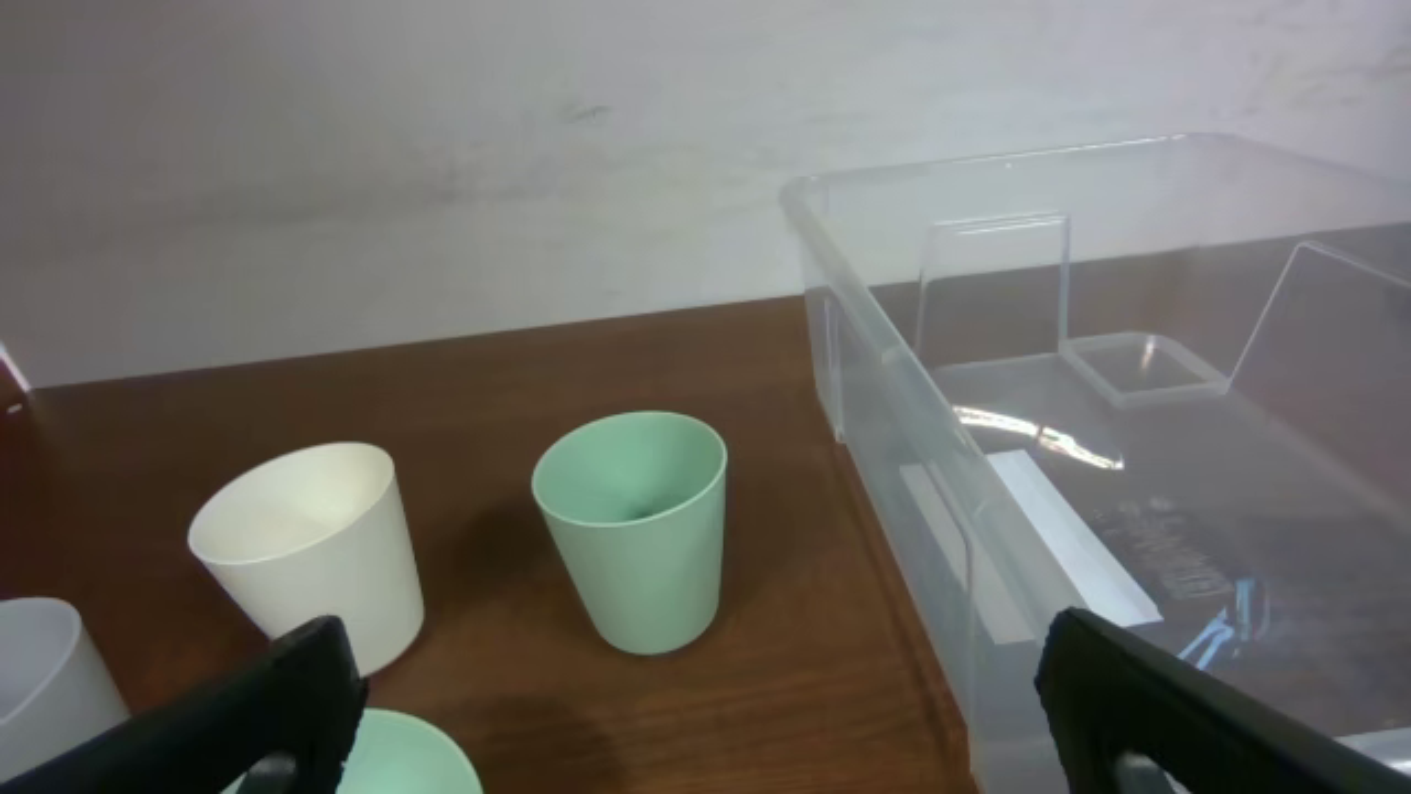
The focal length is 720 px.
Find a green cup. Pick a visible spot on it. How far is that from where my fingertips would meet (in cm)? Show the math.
Where the fingertips would meet: pixel (700, 652), depth ~ 9.5 cm
Green cup: pixel (629, 475), depth ~ 33.0 cm
Ahead = object depth - fingertip depth = 33.0 - 9.5 = 23.5 cm
Right of the fingertips ~ -3.5 cm
Down from the fingertips ~ 0.1 cm
Straight-line distance = sqrt(ahead**2 + right**2 + down**2) = sqrt(23.5**2 + (-3.5)**2 + 0.1**2) = 23.8 cm
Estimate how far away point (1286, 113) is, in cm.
58.8
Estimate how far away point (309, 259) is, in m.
0.592
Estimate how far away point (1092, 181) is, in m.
0.452
